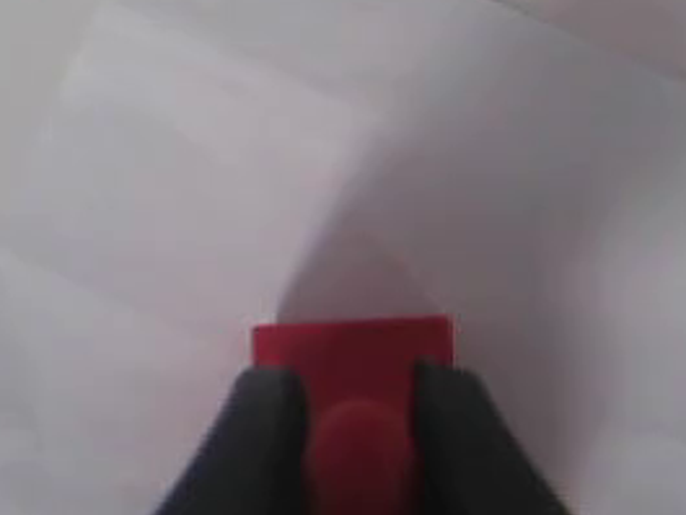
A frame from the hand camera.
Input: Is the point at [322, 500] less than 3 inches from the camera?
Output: nope
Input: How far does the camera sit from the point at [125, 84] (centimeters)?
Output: 14.1 centimeters
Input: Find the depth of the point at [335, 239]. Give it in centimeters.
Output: 14.0 centimeters
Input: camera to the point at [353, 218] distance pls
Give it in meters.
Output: 0.140 meters
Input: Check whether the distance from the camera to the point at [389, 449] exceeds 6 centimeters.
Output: yep
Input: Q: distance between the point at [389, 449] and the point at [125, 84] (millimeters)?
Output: 60 millimeters
